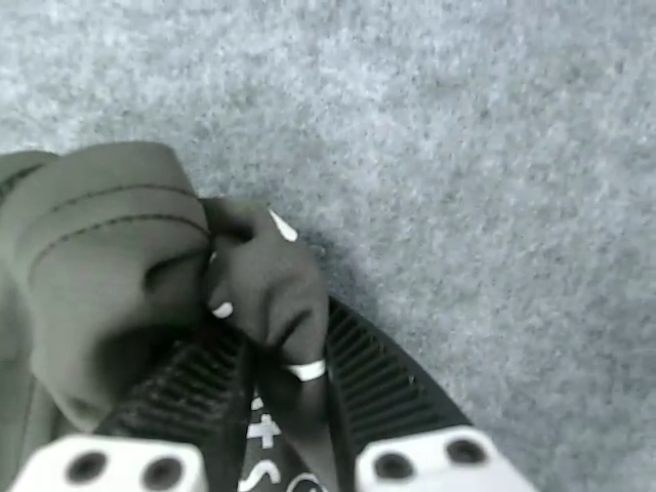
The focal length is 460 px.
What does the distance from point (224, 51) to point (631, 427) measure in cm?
15.1

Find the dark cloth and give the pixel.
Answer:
[256, 278]

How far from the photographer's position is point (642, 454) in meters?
0.135

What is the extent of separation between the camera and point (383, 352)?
10.2 cm

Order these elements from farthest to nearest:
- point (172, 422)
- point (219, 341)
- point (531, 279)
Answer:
point (531, 279) > point (219, 341) > point (172, 422)

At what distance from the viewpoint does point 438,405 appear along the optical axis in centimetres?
8.8

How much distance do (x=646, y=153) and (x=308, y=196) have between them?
0.085 meters

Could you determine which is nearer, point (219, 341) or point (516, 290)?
point (219, 341)

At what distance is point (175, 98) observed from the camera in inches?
4.57

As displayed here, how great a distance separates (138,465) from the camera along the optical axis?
0.234 ft

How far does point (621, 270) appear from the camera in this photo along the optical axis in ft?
0.403

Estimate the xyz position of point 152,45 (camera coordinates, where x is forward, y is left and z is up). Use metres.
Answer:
(0.114, 0.041, 0.047)

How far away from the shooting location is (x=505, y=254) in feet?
0.399

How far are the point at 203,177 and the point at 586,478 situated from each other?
0.139 m

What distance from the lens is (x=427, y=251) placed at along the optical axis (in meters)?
0.122

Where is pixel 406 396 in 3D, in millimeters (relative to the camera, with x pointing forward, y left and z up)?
(91, -16, -30)

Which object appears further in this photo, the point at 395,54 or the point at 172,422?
the point at 395,54

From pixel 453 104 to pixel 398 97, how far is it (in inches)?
0.53
